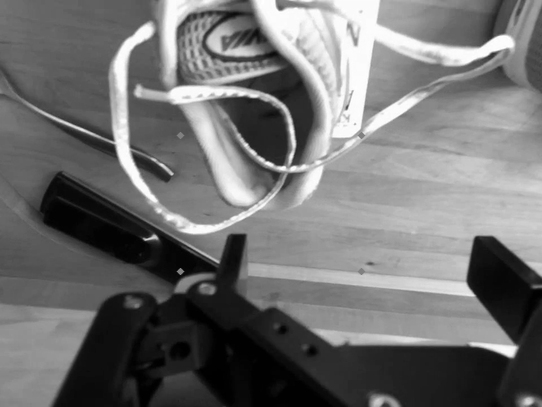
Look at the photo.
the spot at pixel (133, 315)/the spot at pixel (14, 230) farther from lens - the spot at pixel (14, 230)
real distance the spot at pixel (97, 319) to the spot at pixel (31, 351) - 0.17 m
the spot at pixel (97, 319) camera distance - 0.10 m
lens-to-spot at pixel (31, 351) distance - 0.23 m
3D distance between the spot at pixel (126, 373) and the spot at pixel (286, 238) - 0.35 m
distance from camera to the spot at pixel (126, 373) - 0.08 m
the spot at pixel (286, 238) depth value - 0.43 m
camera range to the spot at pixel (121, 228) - 0.39 m
